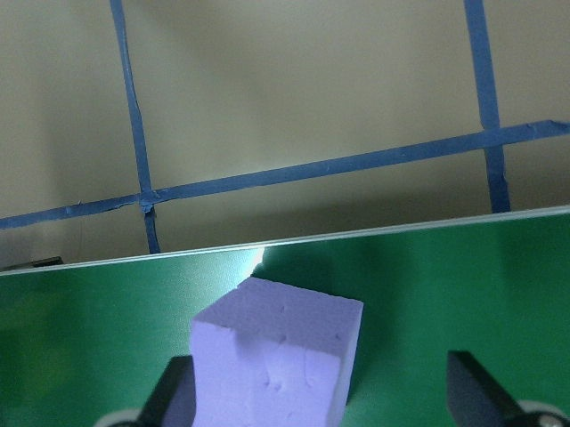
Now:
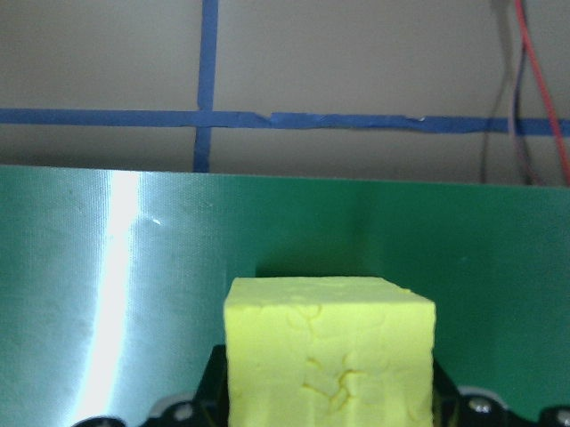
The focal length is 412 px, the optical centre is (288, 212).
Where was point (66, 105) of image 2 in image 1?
[348, 158]
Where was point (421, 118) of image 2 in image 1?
out of view
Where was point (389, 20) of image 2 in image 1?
out of view
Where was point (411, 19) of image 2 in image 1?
out of view
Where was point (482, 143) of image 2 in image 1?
out of view
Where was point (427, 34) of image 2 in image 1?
out of view
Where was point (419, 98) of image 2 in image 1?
out of view
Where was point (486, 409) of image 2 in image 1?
on the gripper
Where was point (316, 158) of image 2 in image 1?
out of view
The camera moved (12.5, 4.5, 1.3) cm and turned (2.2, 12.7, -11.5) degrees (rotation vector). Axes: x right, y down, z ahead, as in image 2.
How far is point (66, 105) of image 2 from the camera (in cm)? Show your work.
In image 1: (348, 158)
Lens distortion: small
Corrected for the turn = (348, 158) rotated by (-2.2, -12.7, 11.5) degrees = (265, 178)
Parallax in x = 265 - 66 = 199 px
Pixels from centre = 265 - 288 = -23 px
Depth = (focal length * move right - pixels from centre * move ahead) / parallax = (412 * 12.5 - (-23) * 1.3) / 199 = (5150 - (-29.9)) / 199 = 5179.9 / 199 = 26.0 cm
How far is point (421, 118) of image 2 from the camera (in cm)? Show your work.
In image 1: out of view, so can't triangulate
Depth by eye ~ 23.9 cm
